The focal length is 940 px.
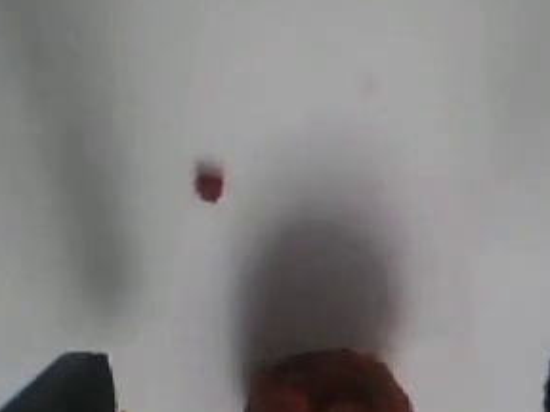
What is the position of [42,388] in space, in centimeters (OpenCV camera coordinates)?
(-2.5, 2.0, 10.7)

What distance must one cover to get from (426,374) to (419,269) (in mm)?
17

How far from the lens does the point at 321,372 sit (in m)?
0.132

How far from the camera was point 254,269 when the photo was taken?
13.9 cm

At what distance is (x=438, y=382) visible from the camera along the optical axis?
5.75 inches

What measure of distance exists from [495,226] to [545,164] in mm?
12

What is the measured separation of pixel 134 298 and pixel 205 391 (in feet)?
0.059

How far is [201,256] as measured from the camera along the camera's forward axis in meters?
0.137

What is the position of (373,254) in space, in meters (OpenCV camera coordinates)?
(0.015, 0.007, 0.140)

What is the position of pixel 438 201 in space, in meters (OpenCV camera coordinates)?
(0.024, -0.001, 0.140)

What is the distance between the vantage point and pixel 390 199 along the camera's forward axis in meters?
0.139

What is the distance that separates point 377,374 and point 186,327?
29 millimetres

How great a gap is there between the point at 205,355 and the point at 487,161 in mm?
51

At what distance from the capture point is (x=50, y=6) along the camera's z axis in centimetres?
12.7

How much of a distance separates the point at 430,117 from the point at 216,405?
2.10 inches

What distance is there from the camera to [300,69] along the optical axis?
0.436ft

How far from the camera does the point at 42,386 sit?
0.107 meters

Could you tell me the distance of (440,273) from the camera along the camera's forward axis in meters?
0.142
